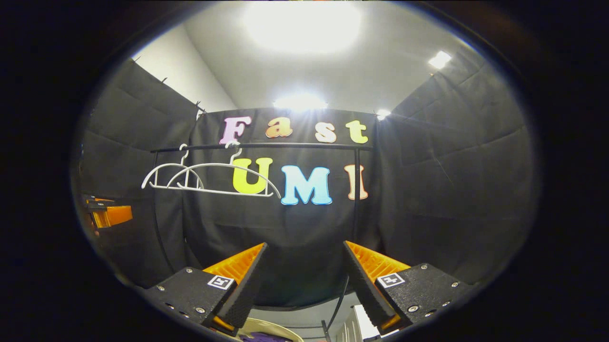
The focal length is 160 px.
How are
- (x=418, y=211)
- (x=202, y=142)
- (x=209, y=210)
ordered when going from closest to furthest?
(x=418, y=211) < (x=209, y=210) < (x=202, y=142)

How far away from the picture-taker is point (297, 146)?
48.0 centimetres

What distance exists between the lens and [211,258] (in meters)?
0.789

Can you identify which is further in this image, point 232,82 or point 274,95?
point 274,95

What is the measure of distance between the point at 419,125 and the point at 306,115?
0.957 m

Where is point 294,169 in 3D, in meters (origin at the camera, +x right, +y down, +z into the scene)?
(-0.079, -0.037, 1.037)

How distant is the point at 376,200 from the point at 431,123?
0.711 meters

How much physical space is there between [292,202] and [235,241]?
1.620 feet

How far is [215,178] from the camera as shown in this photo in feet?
3.326

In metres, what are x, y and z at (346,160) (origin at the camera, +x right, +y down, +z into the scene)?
(0.303, -0.117, 1.107)

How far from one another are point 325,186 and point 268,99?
2.597 meters

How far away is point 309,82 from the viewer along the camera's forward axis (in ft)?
7.133

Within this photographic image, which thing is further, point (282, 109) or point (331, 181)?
point (282, 109)

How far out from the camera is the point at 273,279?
0.812 meters

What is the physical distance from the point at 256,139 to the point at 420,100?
1.281 m

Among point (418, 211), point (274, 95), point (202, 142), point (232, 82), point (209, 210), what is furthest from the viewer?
point (274, 95)

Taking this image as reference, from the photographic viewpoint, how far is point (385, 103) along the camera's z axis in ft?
8.170

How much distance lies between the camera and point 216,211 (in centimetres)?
88.5

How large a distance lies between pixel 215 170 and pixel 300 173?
2.196 ft

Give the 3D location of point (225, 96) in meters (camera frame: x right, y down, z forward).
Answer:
(-1.586, -1.742, 2.330)

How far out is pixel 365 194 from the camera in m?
1.040

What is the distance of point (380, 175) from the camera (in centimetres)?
105.2

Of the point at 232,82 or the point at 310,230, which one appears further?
the point at 232,82
